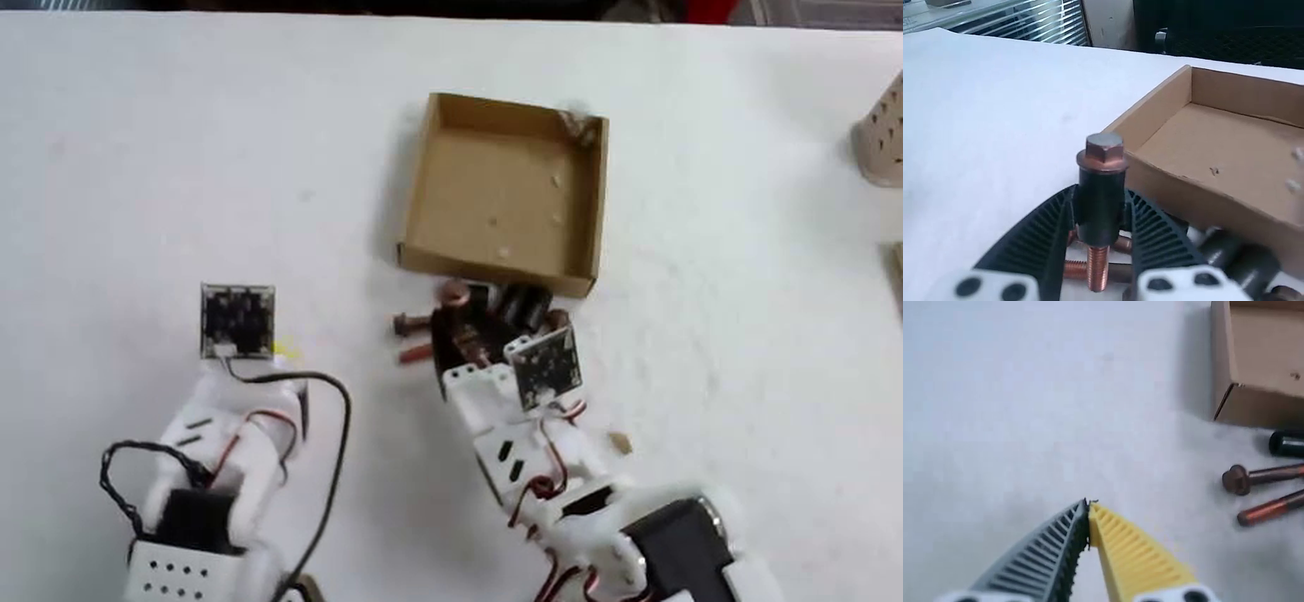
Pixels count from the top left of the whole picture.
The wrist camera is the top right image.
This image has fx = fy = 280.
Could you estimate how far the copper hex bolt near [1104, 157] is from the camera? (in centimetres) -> 11.1
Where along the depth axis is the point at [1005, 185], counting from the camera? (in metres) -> 0.240
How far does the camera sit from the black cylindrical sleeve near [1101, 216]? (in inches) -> 4.7
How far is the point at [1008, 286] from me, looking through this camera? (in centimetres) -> 7.2
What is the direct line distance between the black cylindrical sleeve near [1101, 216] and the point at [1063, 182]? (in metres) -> 0.123
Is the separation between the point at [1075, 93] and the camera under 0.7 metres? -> Yes
